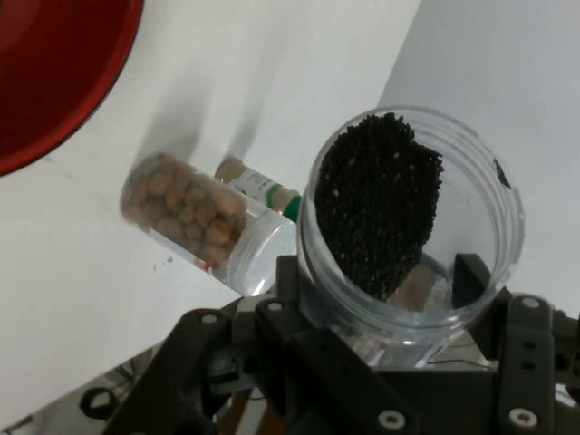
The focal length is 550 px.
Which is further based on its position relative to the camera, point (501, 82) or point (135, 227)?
point (501, 82)

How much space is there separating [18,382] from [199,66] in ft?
0.887

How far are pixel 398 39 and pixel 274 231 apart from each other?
473mm

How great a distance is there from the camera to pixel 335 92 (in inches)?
25.61

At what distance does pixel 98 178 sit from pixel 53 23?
139 mm

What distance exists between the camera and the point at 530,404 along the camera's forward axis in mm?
99

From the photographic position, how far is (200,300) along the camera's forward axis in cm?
60.5

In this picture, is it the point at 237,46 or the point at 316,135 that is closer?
the point at 237,46

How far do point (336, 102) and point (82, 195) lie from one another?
37.4 centimetres

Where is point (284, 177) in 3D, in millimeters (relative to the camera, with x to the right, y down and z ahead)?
(-8, -47, 640)

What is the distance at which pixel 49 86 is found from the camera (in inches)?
10.19

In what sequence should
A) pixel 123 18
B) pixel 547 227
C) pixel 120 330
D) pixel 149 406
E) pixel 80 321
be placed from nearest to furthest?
pixel 149 406 < pixel 123 18 < pixel 80 321 < pixel 120 330 < pixel 547 227

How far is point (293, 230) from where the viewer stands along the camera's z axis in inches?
15.62

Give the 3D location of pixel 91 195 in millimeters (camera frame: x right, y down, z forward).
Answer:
(-138, -15, 382)

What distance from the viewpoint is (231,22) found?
1.385 ft

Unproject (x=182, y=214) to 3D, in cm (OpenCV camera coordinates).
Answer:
(-7.7, -0.2, 39.0)

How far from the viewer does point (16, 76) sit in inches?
10.09

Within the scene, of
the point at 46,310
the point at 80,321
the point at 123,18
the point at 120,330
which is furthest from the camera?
the point at 120,330

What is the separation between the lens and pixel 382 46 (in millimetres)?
708

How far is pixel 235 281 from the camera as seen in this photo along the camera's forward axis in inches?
14.86

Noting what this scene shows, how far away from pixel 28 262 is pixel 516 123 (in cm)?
71.7

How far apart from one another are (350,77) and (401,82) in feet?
0.887

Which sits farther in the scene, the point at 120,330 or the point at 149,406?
the point at 120,330
